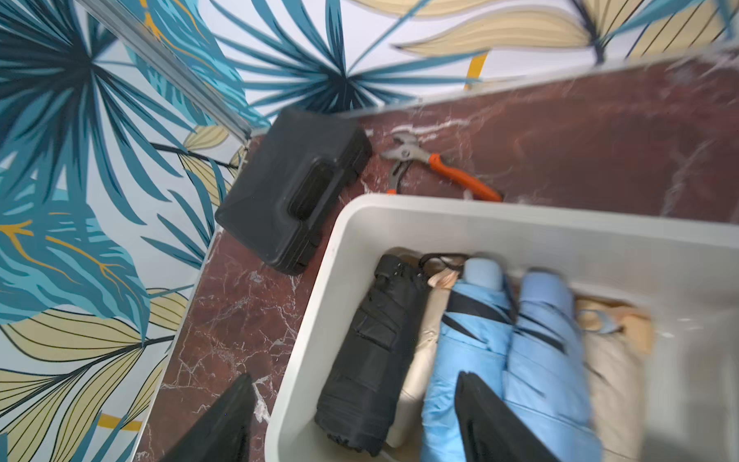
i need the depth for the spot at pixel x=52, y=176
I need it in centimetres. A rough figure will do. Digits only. 38
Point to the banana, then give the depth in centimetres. Banana not found
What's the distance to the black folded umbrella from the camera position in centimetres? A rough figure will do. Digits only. 24
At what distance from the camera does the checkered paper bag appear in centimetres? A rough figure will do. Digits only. Not in the image
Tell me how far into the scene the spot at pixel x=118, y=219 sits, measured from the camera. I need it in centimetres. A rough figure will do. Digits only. 45
